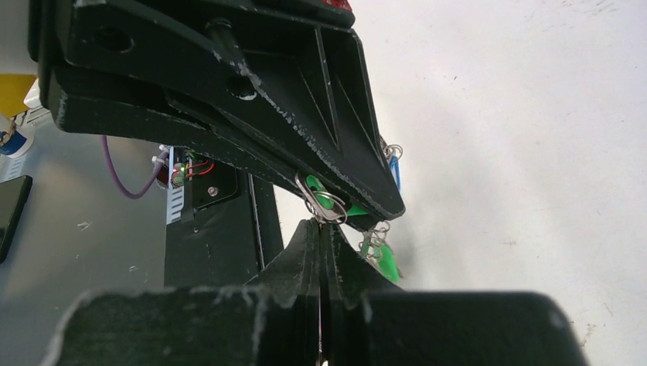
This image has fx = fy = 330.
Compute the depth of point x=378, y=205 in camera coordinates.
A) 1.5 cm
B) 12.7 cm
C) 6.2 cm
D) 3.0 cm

B)

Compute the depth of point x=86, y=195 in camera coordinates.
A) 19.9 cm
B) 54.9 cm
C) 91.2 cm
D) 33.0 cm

B)

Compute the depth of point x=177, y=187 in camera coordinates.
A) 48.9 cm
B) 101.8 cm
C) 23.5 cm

A)

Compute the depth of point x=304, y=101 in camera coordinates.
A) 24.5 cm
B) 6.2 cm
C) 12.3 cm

C)

